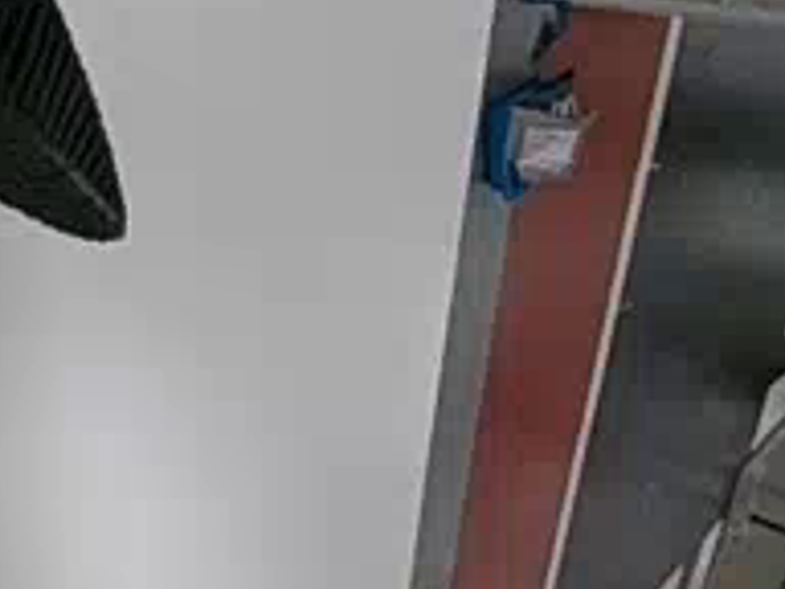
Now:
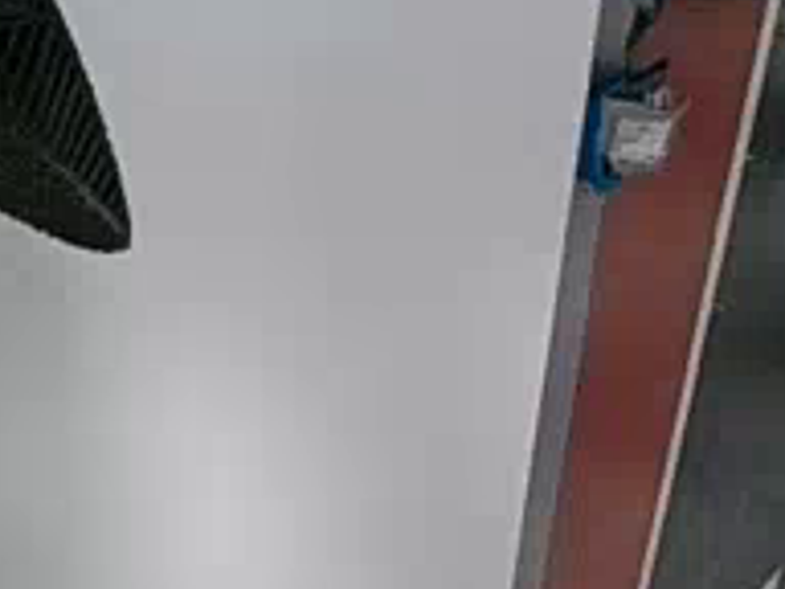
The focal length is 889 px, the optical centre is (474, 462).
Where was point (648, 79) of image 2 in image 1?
[554, 89]
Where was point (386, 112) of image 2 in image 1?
[270, 153]
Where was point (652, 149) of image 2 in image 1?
[559, 156]
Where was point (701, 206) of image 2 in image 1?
[607, 212]
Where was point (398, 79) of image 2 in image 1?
[282, 121]
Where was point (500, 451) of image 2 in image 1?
[393, 478]
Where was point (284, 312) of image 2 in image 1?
[164, 354]
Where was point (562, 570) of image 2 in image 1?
[471, 569]
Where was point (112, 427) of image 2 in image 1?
out of view
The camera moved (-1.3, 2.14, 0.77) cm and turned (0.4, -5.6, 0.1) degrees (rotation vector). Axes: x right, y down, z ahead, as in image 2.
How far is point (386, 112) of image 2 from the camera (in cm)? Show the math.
Same point in image 1: (270, 153)
Lens distortion: small
Without the rotation = (270, 153) rotated by (-0.4, 5.6, -0.1) degrees = (360, 165)
Shift in y = 165 - 112 = 53 px
Pixels from centre = 165 - 462 = -297 px
Depth = (focal length · move down - pixels from centre · move ahead) / shift = (889 · 2.14 - (-297) · 0.77) / 53 = (1902.46 - (-228.69)) / 53 = 2131.15 / 53 = 40.2 cm
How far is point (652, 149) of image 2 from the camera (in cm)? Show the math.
Same point in image 1: (559, 156)
Lens distortion: small
Without the rotation = (559, 156) rotated by (-0.4, 5.6, -0.1) degrees = (647, 158)
Shift in y = 158 - 149 = 9 px, too small to triangulate
Depth ≈ 206.5 cm
